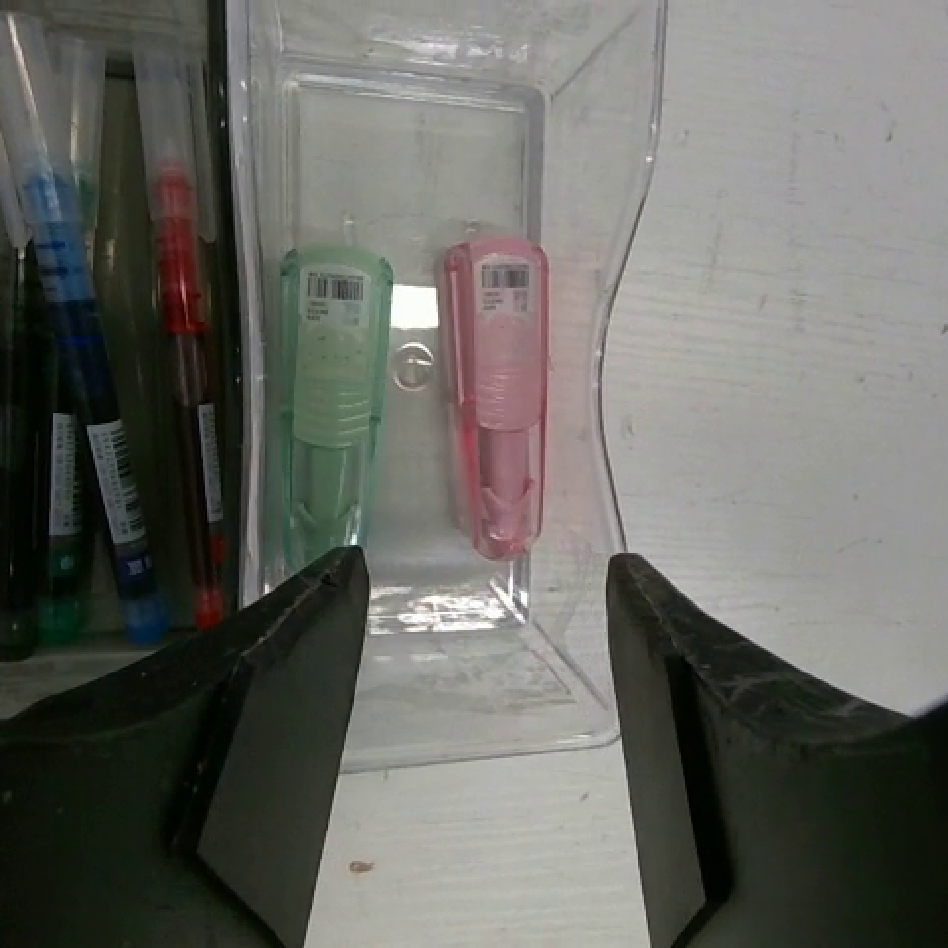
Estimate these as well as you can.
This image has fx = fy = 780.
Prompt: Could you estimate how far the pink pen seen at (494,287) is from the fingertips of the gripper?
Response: 8.1 cm

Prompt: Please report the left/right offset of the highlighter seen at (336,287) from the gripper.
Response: 3.8 cm left

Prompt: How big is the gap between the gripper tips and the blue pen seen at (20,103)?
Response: 13.5 cm

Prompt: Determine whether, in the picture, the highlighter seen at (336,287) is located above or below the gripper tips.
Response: above

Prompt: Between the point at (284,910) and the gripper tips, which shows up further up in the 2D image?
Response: the gripper tips

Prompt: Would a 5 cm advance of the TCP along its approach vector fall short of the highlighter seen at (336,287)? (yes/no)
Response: yes

